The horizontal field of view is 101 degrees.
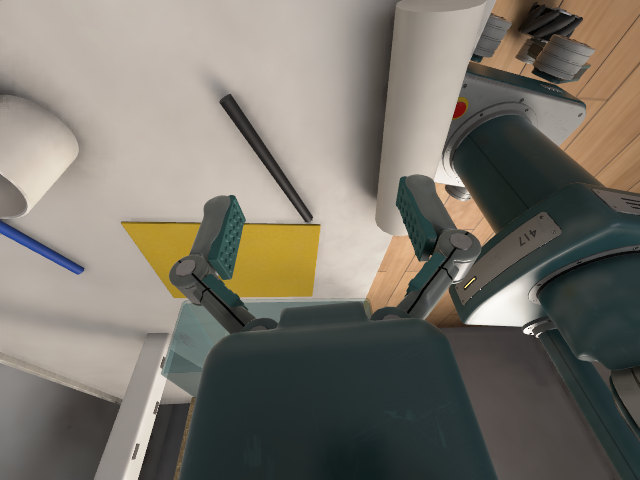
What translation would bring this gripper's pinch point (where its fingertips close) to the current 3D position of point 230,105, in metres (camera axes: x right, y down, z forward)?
(-0.083, -0.107, 0.130)

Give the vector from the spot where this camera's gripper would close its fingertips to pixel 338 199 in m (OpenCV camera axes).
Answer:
(0.026, -0.037, 0.244)

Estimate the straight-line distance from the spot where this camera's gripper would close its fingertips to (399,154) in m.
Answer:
0.17

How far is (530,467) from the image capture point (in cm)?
210.9

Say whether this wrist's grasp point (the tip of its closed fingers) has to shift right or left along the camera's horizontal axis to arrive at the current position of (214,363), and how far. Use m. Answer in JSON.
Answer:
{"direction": "left", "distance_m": 0.022}

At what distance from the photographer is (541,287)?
16.07 inches

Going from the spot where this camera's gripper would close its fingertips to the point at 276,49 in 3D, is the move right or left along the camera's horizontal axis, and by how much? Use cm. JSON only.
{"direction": "left", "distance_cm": 3.6}

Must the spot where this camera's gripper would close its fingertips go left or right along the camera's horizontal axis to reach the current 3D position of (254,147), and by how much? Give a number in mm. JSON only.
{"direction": "left", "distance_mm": 69}

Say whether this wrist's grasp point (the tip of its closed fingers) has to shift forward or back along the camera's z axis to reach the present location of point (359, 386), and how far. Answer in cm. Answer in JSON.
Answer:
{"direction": "back", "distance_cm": 6.7}

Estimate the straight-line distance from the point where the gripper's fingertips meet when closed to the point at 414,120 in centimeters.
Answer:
15.7

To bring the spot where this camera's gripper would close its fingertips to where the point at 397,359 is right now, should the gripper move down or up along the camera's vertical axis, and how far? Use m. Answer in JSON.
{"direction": "down", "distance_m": 0.043}

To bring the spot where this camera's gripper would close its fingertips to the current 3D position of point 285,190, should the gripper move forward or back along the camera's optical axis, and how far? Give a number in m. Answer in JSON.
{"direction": "forward", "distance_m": 0.210}

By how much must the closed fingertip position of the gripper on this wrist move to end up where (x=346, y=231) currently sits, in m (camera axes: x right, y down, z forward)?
(0.042, 0.005, 0.295)

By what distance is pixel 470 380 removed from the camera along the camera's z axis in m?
2.50

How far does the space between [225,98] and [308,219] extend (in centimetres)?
17.5

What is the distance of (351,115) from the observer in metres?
0.28

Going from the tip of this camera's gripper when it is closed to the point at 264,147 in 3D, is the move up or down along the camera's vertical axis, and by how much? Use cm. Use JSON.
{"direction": "up", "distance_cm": 8.1}

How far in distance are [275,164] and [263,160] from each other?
15mm

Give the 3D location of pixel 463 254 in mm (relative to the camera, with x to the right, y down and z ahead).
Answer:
(45, 5, 83)
